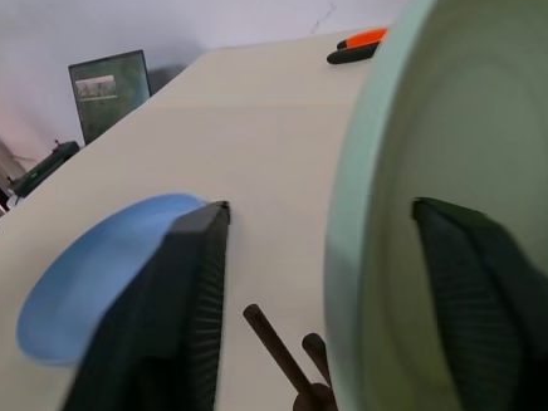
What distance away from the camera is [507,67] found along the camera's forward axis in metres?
0.17

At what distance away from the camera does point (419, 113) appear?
143mm

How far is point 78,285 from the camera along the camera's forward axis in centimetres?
44.8

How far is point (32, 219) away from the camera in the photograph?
0.63 m

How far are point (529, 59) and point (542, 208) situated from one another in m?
0.06

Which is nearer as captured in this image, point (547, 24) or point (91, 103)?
point (547, 24)

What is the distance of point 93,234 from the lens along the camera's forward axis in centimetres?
49.0

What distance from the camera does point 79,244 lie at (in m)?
0.49

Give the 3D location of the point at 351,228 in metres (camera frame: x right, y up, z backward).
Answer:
(0.014, -0.004, -0.089)

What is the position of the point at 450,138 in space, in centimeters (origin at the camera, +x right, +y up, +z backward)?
(5.5, 2.1, -15.5)

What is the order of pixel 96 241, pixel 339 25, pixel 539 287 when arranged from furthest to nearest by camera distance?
pixel 339 25 → pixel 96 241 → pixel 539 287

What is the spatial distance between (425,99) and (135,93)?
34.91 inches

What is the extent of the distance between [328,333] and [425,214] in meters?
0.03

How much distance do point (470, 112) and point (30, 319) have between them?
0.39m

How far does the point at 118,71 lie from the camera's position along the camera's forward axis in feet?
3.17

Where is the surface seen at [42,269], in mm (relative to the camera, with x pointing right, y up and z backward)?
(-235, -65, -505)

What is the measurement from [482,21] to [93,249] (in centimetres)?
42.0

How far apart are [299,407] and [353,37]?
449 mm

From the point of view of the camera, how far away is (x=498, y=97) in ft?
0.55

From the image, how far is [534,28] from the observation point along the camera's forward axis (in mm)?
164

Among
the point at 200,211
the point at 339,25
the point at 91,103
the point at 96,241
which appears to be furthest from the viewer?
the point at 91,103

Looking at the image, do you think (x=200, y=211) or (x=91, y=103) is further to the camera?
(x=91, y=103)

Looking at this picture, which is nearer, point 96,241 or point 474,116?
point 474,116
